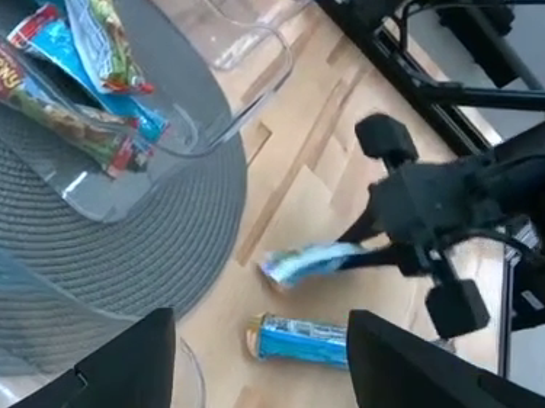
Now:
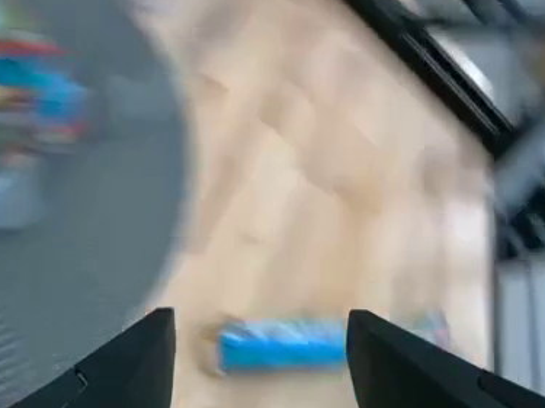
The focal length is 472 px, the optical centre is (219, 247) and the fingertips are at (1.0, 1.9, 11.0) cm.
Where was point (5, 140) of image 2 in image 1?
[107, 155]
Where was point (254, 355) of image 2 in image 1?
[286, 346]
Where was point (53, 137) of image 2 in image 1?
[142, 156]
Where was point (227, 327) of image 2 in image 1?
[266, 321]
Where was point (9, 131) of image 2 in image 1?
[110, 148]
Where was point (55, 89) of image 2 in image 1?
[147, 119]
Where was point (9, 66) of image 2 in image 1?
[118, 100]
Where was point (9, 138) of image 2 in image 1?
[110, 154]
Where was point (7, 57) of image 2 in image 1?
[118, 93]
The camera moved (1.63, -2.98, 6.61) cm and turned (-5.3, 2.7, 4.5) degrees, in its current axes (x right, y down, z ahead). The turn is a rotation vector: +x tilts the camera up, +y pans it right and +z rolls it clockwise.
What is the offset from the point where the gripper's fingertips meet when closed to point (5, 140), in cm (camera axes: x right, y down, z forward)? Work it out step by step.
Same point in image 1: (107, 155)
Lens distortion: small
Without the rotation = (107, 155) rotated by (5.3, -2.7, -4.5) degrees = (72, 118)
Disparity in x = 72 - 5 = 67 px
Pixels from centre = 72 - 219 = -147 px
Depth = (focal length × move right - pixels from centre × move ahead) / disparity = (472 × 1.63 - (-147) × 6.61) / 67 = (769.36 - (-971.67)) / 67 = 1741.03 / 67 = 26.0 cm
Right of the camera ≈ -11.9 cm
Down from the camera ≈ -6.0 cm
From the fingertips = (right, down, depth) - fingertips = (-11.9, -6.0, 26.0) - (1.0, 1.9, 11.0) = (-12.9, -7.9, 15.0) cm
Between the fingers? no
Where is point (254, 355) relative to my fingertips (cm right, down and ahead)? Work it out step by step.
Same point in image 1: (286, 346)
Lens distortion: small
Without the rotation = (286, 346) rotated by (5.3, -2.7, -4.5) degrees = (268, 296)
Disparity in y = 296 - 355 = -59 px
Pixels from centre = 296 - 247 = 49 px
Depth = (focal length × move down - pixels from centre × move ahead) / disparity = (472 × (-2.98) - 49 × 6.61) / (-59) = (-1406.56 - 323.89) / (-59) = -1730.45 / (-59) = 29.3 cm
Right of the camera = (x - centre x) × depth / focal length = (254 - 219) × 29.3 / 472 = 2.2 cm
Down from the camera = (y - centre y) × depth / focal length = (355 - 247) × 29.3 / 472 = 6.7 cm
From the fingertips = (right, down, depth) - fingertips = (2.2, 6.7, 29.3) - (1.0, 1.9, 11.0) = (1.2, 4.8, 18.3) cm
Between the fingers? no
